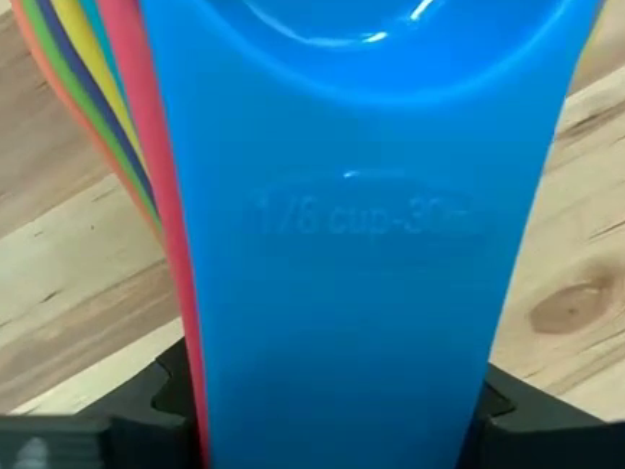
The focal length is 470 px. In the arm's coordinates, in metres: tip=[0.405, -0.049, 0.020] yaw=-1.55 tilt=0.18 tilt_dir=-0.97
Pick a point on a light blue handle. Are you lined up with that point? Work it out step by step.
Light blue handle: pixel (363, 140)
Where the gripper would land: (311, 324)
Gap right in the picture ≈ -0.007 m, after correcting for the viewing angle (in raw pixels, the point is right of the landing spot)
Gap up in the picture ≈ 0.044 m
Picture right, in the arm's axes = (cos(yaw), sin(yaw)) = (cos(-1.55), sin(-1.55)) = (0.021, -1.000)
Picture up, in the arm's axes = (-sin(yaw), cos(yaw)) = (1.000, 0.021)
Move = gap right × picture right + gap up × picture up = -0.007 × (0.021, -1.000) + 0.044 × (1.000, 0.021) = (0.044, 0.008) m
Goal = tip + move = (0.405, -0.049) + (0.044, 0.008) = (0.449, -0.041) m
Length of the move = √(0.044² + 0.008²) = 0.045 m
Lined up (within 0.02 m)? 0.045 ≥ 0.02, so no
